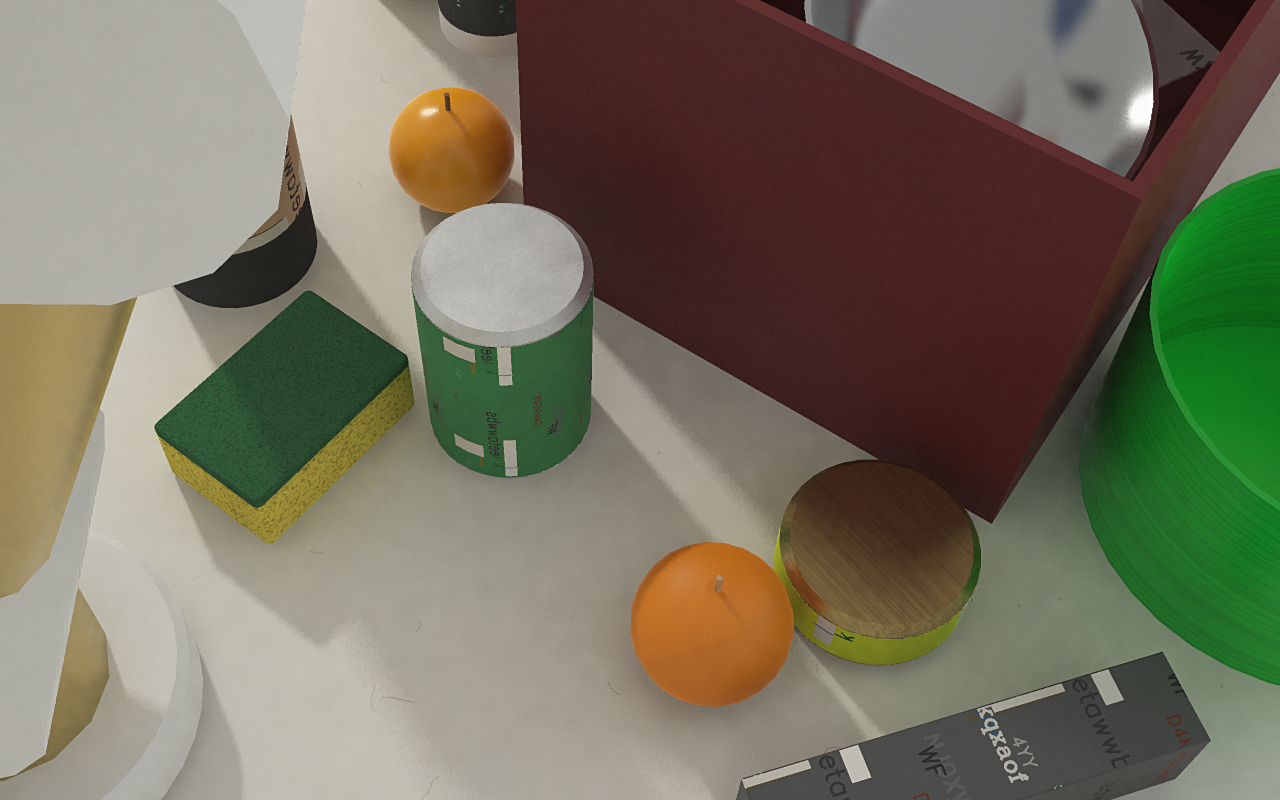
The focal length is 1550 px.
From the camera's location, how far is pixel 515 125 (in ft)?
2.687

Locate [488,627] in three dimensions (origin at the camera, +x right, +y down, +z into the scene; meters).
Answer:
(-0.064, 0.097, 0.658)

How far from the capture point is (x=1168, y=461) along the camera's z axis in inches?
24.12

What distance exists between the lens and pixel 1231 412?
729 millimetres

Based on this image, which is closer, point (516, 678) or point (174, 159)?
point (174, 159)

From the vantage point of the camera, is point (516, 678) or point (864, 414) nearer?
point (516, 678)

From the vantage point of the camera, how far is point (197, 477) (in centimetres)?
67.1

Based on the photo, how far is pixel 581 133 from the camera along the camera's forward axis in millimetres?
669

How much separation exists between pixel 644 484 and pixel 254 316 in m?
0.207

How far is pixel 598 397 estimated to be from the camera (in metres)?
0.725

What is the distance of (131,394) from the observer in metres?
0.717

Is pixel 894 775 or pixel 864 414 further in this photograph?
pixel 864 414

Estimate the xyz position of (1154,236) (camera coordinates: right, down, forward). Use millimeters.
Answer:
(218, -69, 657)

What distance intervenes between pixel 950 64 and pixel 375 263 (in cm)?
29.3

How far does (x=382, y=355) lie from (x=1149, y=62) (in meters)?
0.379

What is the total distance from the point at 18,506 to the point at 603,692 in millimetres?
281

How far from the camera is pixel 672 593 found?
606 millimetres

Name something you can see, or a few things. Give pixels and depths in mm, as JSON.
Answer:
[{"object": "sponge", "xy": [287, 415], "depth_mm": 668}]
